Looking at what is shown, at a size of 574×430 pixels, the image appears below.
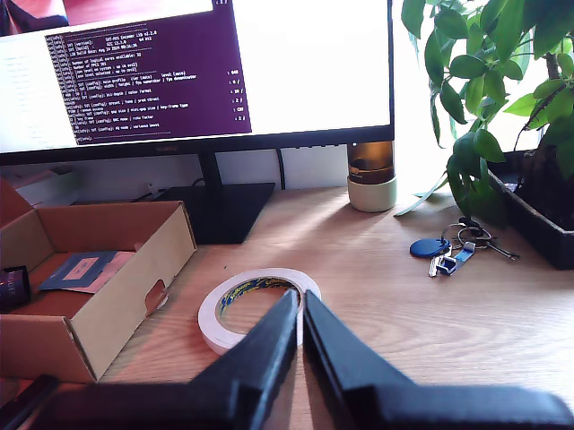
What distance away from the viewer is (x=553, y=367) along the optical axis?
0.293m

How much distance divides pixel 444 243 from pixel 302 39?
0.870 feet

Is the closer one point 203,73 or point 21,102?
point 203,73

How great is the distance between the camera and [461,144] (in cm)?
47.5

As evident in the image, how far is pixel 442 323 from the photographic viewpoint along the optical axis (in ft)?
1.136

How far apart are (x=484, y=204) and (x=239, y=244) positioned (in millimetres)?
297

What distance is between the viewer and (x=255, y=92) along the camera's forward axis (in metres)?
0.460

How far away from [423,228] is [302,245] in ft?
0.482

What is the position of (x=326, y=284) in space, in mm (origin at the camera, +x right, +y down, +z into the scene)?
(35, 71, 415)

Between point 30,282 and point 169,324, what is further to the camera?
point 30,282

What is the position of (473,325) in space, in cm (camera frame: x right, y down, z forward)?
(15.0, 9.2, 34.0)

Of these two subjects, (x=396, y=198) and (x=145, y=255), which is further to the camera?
(x=396, y=198)

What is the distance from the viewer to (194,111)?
1.583 ft

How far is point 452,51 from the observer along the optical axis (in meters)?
0.479

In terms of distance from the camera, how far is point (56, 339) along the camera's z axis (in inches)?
12.18

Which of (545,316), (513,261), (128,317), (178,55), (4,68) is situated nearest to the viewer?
(545,316)

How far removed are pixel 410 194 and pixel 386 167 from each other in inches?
3.29

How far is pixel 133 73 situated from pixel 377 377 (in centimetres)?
48.6

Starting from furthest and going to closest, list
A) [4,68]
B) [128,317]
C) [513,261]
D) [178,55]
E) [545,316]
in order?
[4,68] → [178,55] → [513,261] → [128,317] → [545,316]

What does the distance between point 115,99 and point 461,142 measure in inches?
16.30

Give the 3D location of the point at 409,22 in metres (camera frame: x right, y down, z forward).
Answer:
(0.132, -0.217, 0.461)

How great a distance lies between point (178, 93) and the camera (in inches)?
18.75

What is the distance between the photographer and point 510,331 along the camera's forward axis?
33.0 centimetres
